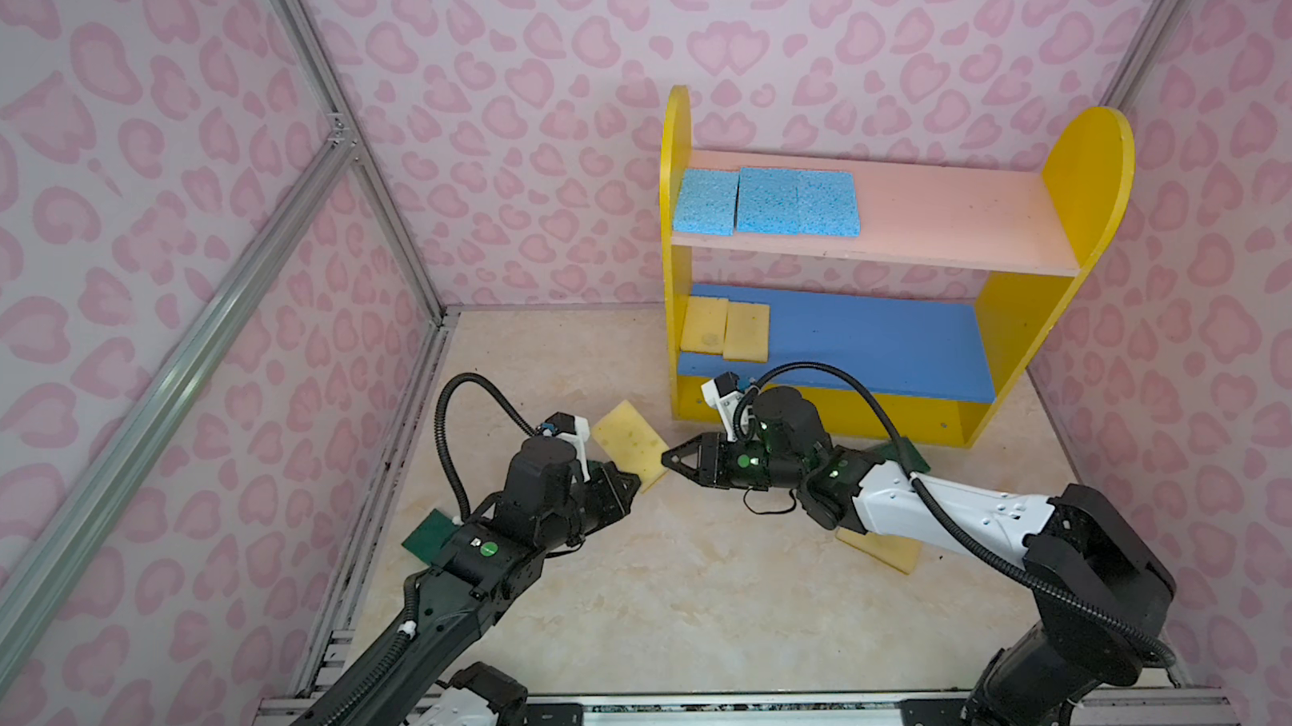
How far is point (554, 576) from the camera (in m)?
0.883
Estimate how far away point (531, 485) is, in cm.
57.9
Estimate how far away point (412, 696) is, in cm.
47.9
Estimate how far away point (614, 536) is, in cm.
92.4
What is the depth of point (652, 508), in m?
0.954
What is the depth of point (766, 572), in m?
0.883
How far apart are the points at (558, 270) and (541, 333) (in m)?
0.132
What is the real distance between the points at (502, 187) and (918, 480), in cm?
84.3
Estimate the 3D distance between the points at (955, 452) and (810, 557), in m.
0.332
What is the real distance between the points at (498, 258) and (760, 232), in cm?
63.2
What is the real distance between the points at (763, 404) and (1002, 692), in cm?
38.2
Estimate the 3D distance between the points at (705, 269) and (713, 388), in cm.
47.5
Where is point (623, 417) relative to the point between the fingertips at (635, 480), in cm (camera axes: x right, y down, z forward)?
-2.0, -8.0, 3.7
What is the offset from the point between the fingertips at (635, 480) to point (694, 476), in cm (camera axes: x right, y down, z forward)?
7.8, -1.5, -4.5
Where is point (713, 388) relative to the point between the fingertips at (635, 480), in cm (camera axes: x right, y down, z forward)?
10.2, -12.3, -1.2
